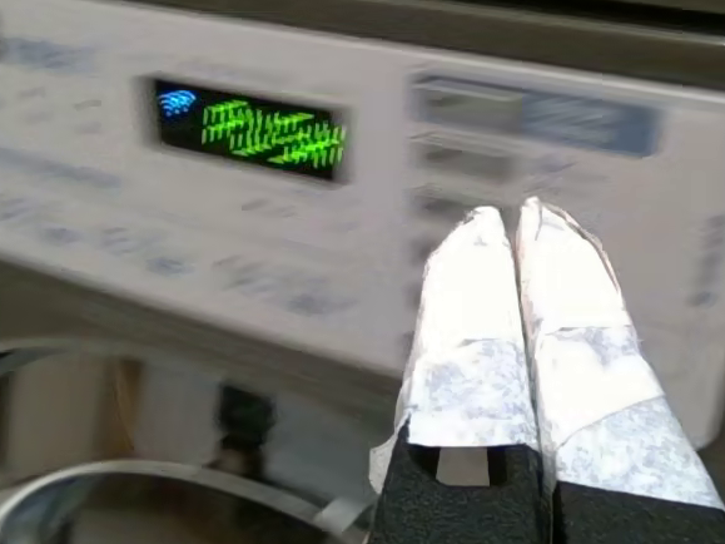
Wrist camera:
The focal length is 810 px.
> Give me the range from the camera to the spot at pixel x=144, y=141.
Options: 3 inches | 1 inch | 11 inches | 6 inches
11 inches
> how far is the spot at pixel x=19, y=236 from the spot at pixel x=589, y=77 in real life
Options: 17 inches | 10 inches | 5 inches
10 inches
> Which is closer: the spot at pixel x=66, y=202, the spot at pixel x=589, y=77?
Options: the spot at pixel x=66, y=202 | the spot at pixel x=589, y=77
the spot at pixel x=589, y=77
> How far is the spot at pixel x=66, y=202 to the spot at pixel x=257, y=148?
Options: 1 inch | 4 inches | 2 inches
4 inches
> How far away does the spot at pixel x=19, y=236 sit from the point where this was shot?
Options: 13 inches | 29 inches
13 inches
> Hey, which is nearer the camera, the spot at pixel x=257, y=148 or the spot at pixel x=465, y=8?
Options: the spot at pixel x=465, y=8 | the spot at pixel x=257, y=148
the spot at pixel x=465, y=8
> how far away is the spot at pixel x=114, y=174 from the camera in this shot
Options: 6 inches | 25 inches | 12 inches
12 inches
